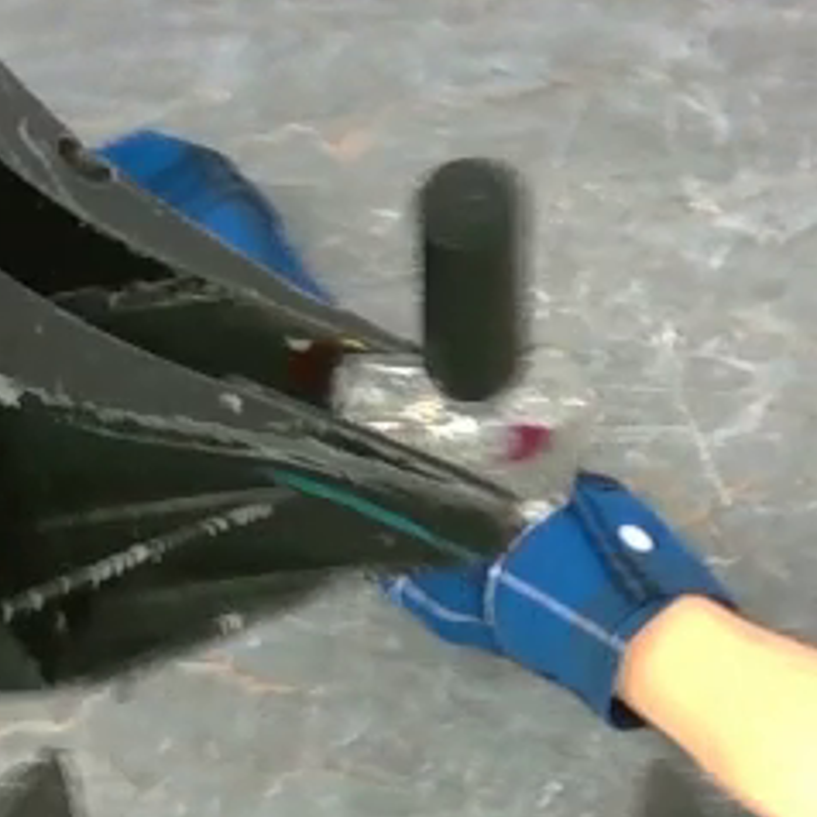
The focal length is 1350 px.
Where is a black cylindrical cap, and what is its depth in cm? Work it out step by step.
Location: (472, 197)
Opposite edges: (424, 281), (524, 278)
Size in the image = √((524 − 424)² + (281 − 278)²) = 100 px
True size ≈ 1.3 cm
Depth = focal length × true size / size in the image = 1350 × 1.3 / 100 = 17.6 cm
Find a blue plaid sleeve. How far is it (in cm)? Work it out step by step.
Location: (595, 571)
Opposite edges: (508, 660), (636, 494)
Size in the image = √((636 − 508)² + (660 − 494)²) = 210 px
True size ≈ 7.6 cm
Depth = focal length × true size / size in the image = 1350 × 7.6 / 210 = 48.9 cm
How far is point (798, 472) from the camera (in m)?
0.50
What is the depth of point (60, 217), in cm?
19.0
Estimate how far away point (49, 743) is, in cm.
55.2
